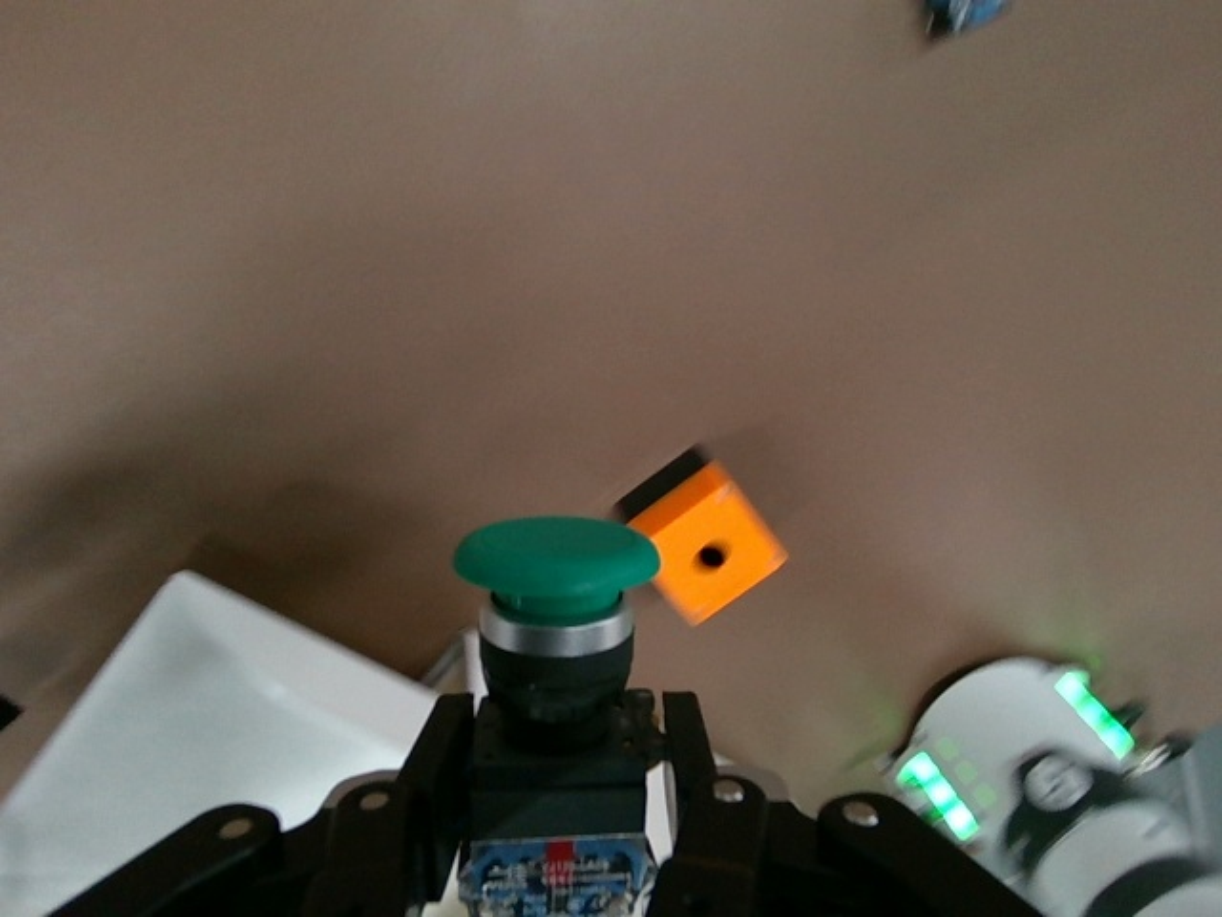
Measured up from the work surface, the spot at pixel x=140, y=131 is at 0 mm.
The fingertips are 319 mm off the work surface.
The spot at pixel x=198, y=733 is 84 mm above the work surface.
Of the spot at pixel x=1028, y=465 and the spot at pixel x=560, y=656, the spot at pixel x=1028, y=465 is lower.
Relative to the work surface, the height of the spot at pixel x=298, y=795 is 85 mm.
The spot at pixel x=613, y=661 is 337 mm above the work surface.
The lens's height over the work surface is 440 mm.
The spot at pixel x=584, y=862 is 352 mm above the work surface.
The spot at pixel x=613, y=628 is 336 mm above the work surface.
